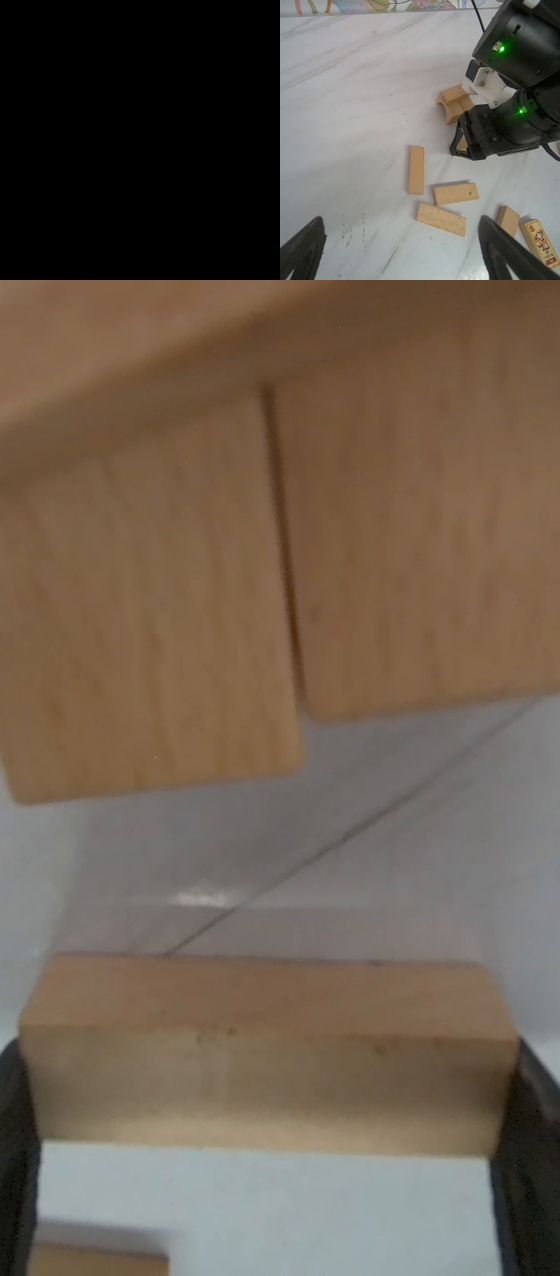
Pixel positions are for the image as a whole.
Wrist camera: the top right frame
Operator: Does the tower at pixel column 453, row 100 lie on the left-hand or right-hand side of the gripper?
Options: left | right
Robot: right
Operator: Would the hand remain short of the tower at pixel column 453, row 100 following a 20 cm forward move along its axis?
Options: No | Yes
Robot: Yes
